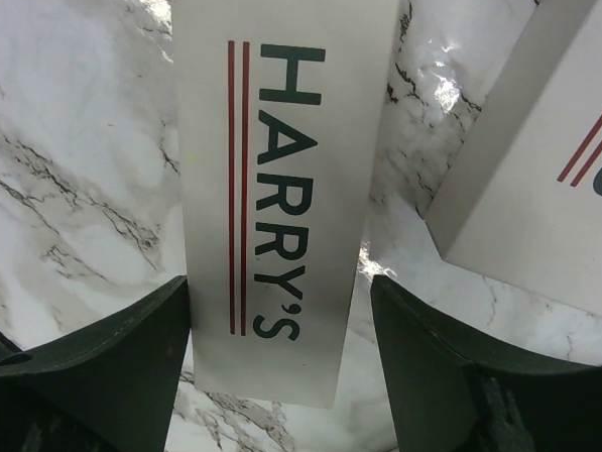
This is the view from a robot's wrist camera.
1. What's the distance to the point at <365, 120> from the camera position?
Approximately 4.1 inches.
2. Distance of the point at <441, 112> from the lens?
Looks like 5.2 inches.
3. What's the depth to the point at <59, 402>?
2.6 inches from the camera.
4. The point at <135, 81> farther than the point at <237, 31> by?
I'd say 1.7 inches.
